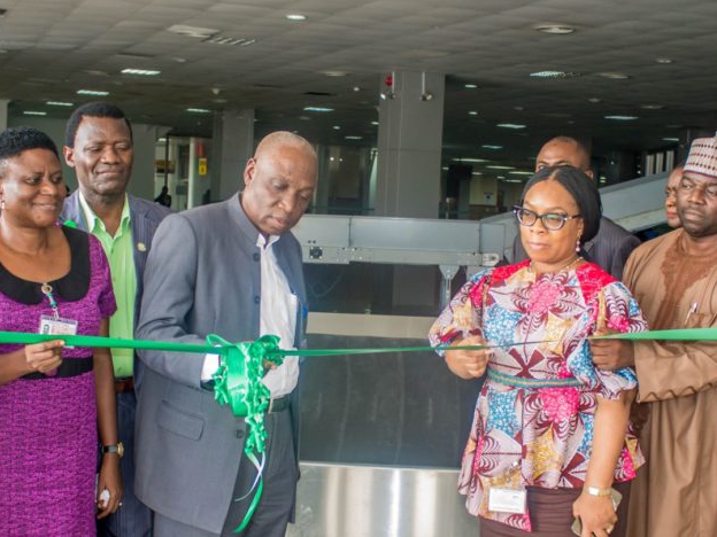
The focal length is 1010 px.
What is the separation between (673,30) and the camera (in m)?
13.3

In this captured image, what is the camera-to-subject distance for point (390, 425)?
262 inches

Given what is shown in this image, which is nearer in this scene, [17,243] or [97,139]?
[17,243]

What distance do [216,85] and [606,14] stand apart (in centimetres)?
1126

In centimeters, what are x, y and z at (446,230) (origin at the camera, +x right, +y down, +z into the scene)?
(98, -43, 1131)

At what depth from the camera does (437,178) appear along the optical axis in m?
19.3

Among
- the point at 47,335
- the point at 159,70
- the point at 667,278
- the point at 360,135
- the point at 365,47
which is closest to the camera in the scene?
the point at 47,335

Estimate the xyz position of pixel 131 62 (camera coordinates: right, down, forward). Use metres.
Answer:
(-4.20, -3.81, 18.89)

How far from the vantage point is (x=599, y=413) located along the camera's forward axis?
2.78 metres

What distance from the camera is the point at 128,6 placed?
13.5 m

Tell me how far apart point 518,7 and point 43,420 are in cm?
1059

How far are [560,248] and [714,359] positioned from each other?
62cm

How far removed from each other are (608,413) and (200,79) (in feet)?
62.8

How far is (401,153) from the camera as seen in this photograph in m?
19.1

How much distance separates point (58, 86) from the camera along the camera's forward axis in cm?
2330

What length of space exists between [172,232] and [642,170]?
112ft

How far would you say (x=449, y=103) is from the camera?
76.2 ft

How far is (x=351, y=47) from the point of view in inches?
633

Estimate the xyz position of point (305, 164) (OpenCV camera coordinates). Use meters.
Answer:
(-0.15, -0.30, 2.89)

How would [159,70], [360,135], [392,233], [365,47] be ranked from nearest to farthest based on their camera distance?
[392,233] < [365,47] < [159,70] < [360,135]

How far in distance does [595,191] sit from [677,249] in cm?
59

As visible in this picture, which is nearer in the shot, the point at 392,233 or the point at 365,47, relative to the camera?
the point at 392,233

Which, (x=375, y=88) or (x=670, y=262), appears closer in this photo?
(x=670, y=262)
